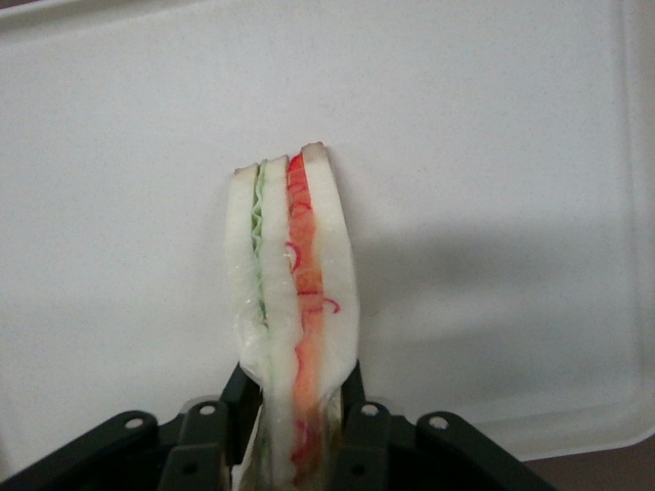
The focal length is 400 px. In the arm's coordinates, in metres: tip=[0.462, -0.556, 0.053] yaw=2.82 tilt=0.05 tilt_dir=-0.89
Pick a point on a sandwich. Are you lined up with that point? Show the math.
Sandwich: pixel (292, 287)
Spot straight below the gripper: (300, 377)
Offset right in the picture ≈ 0.001 m
Offset up in the picture ≈ 0.042 m
Picture right, in the arm's axes = (cos(yaw), sin(yaw)) = (cos(2.82), sin(2.82)) = (-0.949, 0.316)
Picture up, in the arm's axes = (-sin(yaw), cos(yaw)) = (-0.316, -0.949)
Move = offset right × picture right + offset up × picture up = 0.001 × (-0.949, 0.316) + 0.042 × (-0.316, -0.949) = (-0.014, -0.040) m
Target = tip + move = (0.462, -0.556) + (-0.014, -0.040) = (0.448, -0.596) m
Distance to move = √((-0.014)² + (-0.040)²) = 0.042 m
Lined up (within 0.02 m)? 0.042 ≥ 0.02, so no
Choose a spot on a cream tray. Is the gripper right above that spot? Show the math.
Cream tray: pixel (490, 153)
Spot straight below the gripper: (300, 377)
Offset right in the picture ≈ 0.090 m
Offset up in the picture ≈ 0.093 m
Picture right, in the arm's axes = (cos(yaw), sin(yaw)) = (cos(2.82), sin(2.82)) = (-0.949, 0.316)
Picture up, in the arm's axes = (-sin(yaw), cos(yaw)) = (-0.316, -0.949)
Move = offset right × picture right + offset up × picture up = 0.090 × (-0.949, 0.316) + 0.093 × (-0.316, -0.949) = (-0.115, -0.060) m
Target = tip + move = (0.462, -0.556) + (-0.115, -0.060) = (0.347, -0.616) m
Distance to move = √((-0.115)² + (-0.060)²) = 0.130 m
Lined up (within 0.02 m)? 0.130 ≥ 0.02, so no
